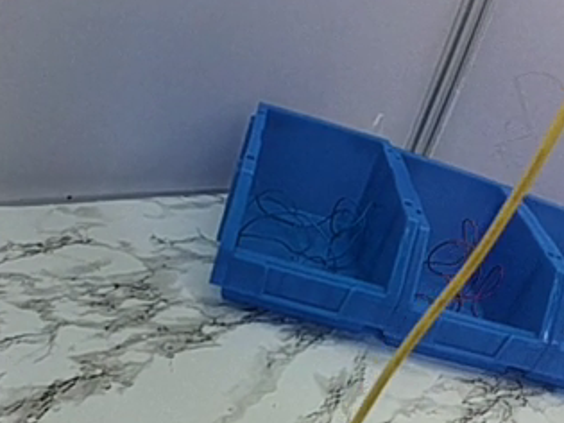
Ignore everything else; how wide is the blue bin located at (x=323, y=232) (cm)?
15.9 cm
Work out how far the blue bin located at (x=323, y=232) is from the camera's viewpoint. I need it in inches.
26.2 in
